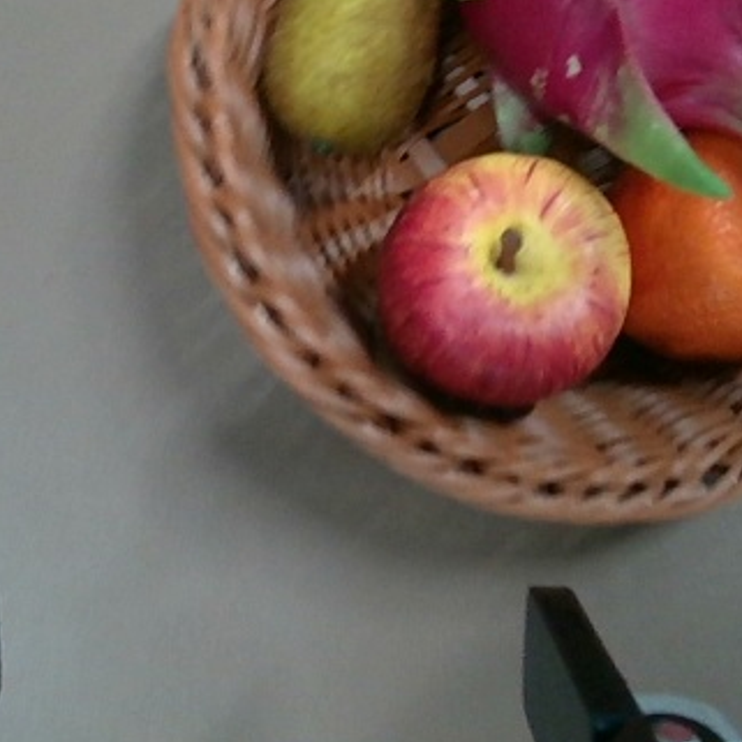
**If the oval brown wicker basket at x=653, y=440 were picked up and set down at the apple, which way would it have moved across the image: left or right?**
left

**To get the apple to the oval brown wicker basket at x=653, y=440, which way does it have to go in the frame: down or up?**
down

